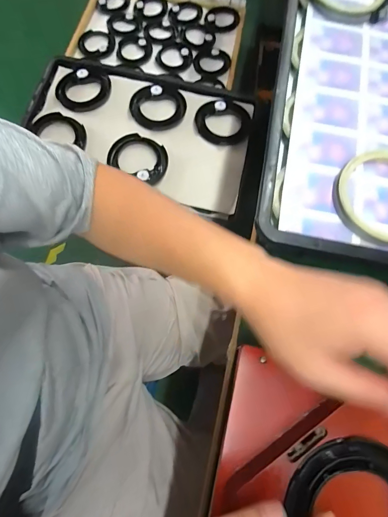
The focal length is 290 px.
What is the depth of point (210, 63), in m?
1.057
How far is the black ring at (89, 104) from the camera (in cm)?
70.5
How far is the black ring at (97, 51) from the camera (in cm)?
109.6
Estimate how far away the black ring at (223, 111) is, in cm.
69.9
